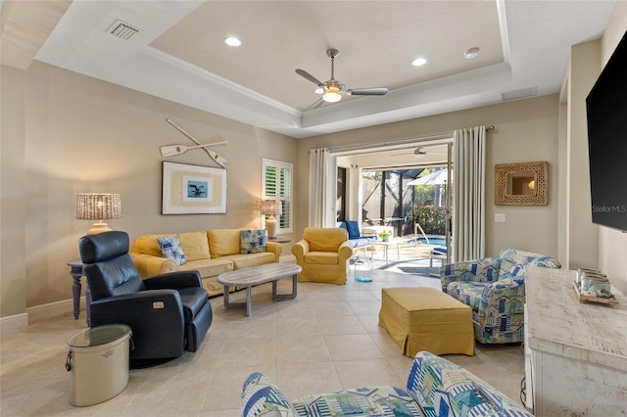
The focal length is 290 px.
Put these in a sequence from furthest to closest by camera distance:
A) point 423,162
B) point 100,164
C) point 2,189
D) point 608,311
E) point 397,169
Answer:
point 397,169
point 423,162
point 100,164
point 2,189
point 608,311

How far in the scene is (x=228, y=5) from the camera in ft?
8.49

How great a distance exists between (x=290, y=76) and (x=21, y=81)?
2977mm

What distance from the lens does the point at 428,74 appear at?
3.98 m

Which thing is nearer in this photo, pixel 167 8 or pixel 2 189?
pixel 167 8

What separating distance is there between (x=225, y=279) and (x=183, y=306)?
962 mm

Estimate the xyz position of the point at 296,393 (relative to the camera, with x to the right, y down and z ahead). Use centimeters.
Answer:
(-12, 128, 198)

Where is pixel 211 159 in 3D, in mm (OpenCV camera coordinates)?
(-1754, -848, 4887)

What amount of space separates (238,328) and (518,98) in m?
4.71

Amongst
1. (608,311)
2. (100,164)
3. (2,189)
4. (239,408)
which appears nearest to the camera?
(608,311)

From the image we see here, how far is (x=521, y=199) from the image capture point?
13.2 feet

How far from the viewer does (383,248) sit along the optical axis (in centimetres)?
827

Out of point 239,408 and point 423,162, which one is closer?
point 239,408

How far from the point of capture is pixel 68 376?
215 centimetres

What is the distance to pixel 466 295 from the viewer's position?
2.79 meters

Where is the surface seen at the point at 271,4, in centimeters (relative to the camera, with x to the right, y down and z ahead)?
(-37, -184, 256)

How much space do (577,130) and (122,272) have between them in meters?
4.33

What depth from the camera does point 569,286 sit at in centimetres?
161

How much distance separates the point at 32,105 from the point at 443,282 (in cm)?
502

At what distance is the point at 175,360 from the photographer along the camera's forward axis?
2.37 meters

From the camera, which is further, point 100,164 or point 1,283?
point 100,164

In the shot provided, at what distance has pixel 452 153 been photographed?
185 inches

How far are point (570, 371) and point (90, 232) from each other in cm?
397
